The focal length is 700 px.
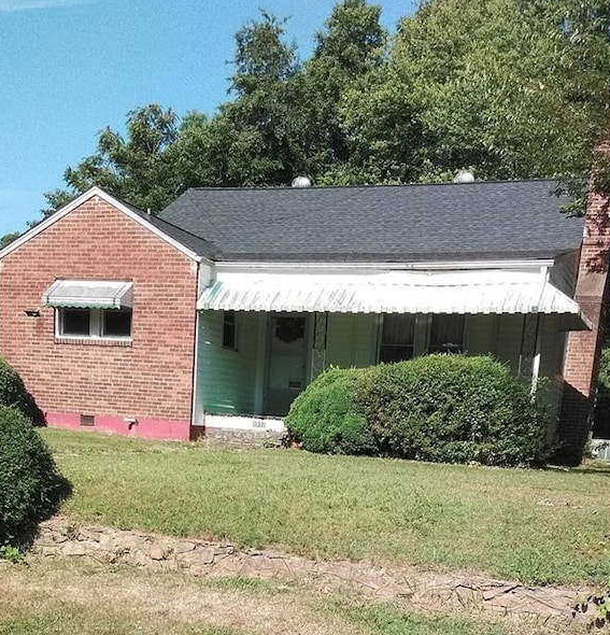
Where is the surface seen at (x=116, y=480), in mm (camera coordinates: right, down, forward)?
(-1969, 1705, 7267)

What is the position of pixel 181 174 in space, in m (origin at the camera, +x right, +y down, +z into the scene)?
(-4.91, -5.65, 27.85)

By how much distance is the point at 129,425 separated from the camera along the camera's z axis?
41.6ft

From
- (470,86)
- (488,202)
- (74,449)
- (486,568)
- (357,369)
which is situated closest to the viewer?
(486,568)

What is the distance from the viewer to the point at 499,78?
11.5m

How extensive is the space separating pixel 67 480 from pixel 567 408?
36.4 ft

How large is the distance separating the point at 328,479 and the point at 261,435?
4809 millimetres

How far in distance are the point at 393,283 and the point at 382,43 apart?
26106 millimetres

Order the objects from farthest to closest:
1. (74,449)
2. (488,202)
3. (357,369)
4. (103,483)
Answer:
(488,202) > (357,369) > (74,449) > (103,483)

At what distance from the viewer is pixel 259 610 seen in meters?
4.89

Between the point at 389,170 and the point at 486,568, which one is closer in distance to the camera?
the point at 486,568

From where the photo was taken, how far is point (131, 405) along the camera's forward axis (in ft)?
41.7

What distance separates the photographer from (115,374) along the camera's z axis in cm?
1276

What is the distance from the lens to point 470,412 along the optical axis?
10330 mm

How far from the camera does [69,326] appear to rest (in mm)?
13215

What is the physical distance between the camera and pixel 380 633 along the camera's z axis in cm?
456

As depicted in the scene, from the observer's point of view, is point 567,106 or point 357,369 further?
point 357,369

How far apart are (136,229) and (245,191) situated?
5446mm

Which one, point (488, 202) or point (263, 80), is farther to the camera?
point (263, 80)

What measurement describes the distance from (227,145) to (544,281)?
61.9 ft

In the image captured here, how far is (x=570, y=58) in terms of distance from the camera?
817 cm

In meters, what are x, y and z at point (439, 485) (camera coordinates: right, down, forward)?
(1.45, 1.82, 7.60)

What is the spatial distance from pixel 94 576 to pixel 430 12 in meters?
34.4
